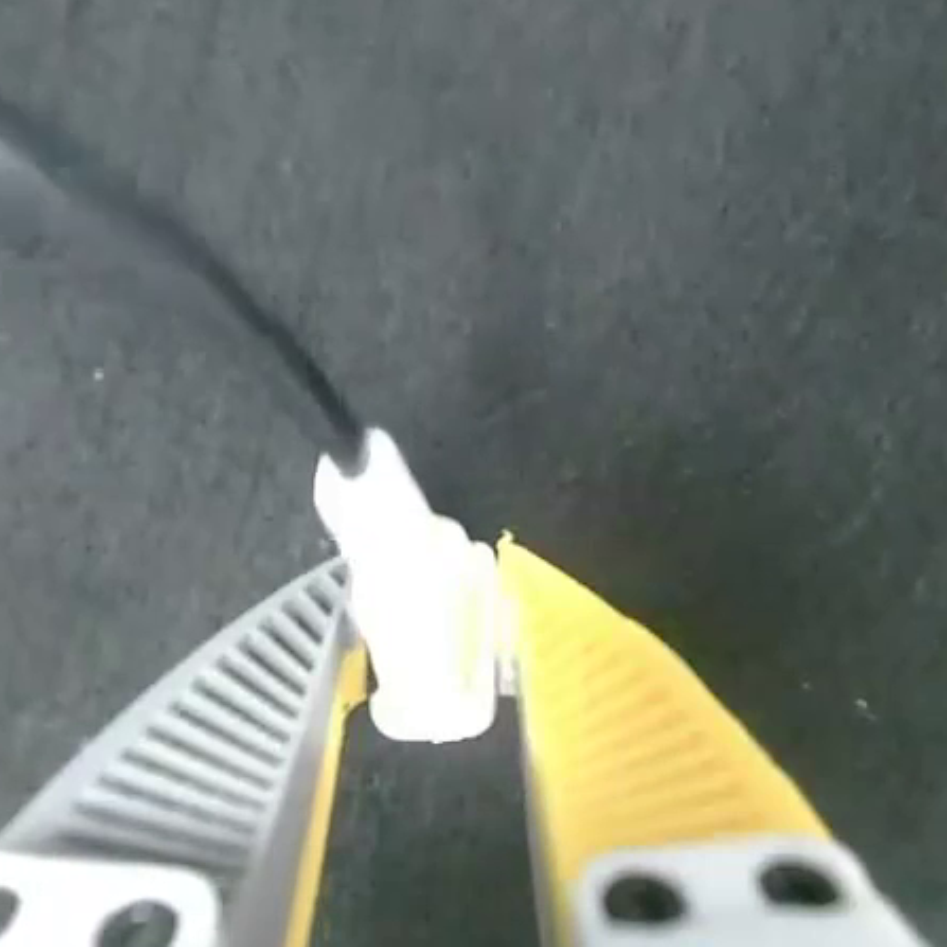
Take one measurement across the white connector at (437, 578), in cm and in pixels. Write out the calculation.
Physical span ≈ 1.8 cm
Endpoints: (351, 602), (494, 564)
Span in pixels = √((494 - 351)² + (602 - 564)²) = 148 px
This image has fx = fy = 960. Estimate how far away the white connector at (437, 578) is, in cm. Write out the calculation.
Distance from the camera = focal length × physical span / span in pixels = 960 × 1.8 / 148 = 11.7 cm
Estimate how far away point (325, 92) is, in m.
0.097
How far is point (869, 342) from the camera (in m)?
0.110
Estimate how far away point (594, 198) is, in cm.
10.2
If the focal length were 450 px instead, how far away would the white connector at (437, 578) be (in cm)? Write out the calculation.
Distance from the camera = focal length × physical span / span in pixels = 450 × 1.8 / 148 = 5.5 cm
